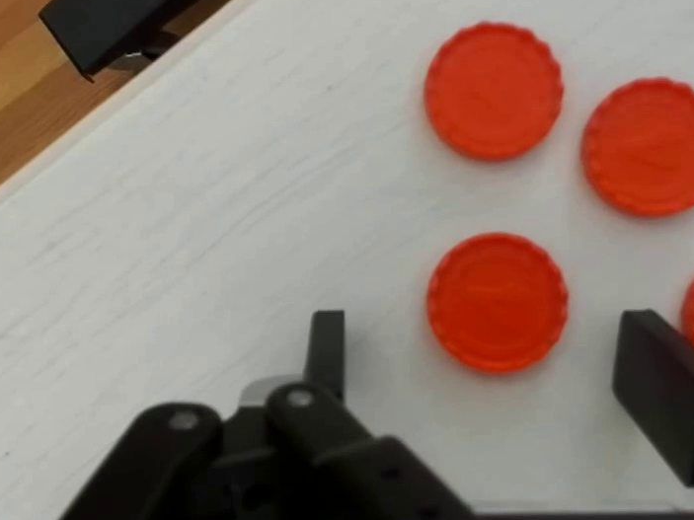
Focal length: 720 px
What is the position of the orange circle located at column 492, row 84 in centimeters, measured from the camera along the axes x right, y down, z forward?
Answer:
[3.1, -4.0, 16.5]
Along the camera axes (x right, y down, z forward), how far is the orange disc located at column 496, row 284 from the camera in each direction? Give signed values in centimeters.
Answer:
[3.2, 0.6, 16.4]
